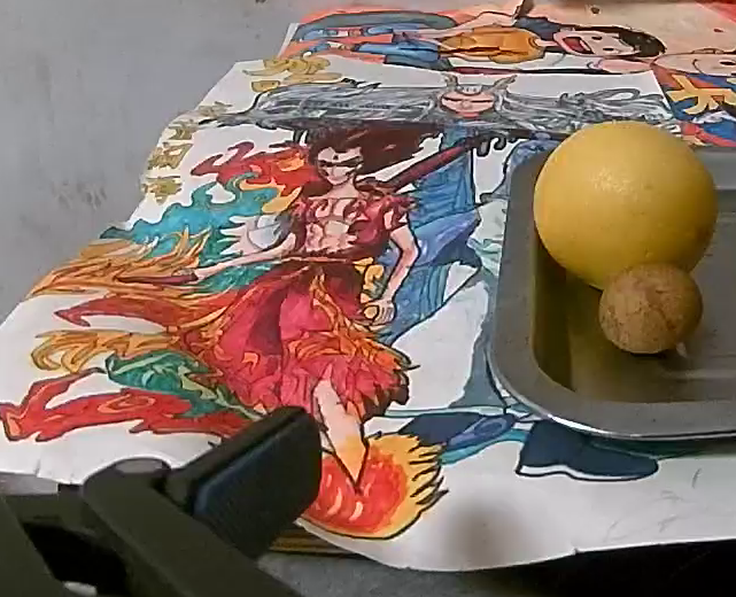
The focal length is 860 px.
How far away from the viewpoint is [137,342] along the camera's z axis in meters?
0.254

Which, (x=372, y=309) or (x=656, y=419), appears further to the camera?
(x=372, y=309)

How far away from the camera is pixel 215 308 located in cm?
29.5

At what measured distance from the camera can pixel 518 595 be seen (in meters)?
0.179

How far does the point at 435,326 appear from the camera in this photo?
0.898 feet

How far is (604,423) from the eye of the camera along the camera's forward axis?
19.3cm

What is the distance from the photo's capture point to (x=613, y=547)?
6.88 inches

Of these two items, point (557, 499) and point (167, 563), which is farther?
point (557, 499)

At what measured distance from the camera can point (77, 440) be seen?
0.685ft

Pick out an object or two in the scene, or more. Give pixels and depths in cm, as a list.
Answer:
- big yellow citrus (624,202): 24.3 cm

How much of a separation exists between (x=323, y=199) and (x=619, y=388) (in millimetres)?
167

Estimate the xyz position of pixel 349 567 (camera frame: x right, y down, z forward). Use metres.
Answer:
(-0.006, 0.061, 0.189)

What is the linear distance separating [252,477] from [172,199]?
255mm

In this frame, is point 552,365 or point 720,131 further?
point 720,131

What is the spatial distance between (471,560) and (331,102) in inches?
11.94

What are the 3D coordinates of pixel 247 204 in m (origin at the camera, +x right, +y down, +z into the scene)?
(-0.051, -0.038, 0.351)

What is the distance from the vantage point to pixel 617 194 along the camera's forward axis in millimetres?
244

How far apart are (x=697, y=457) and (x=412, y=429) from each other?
7.5 centimetres
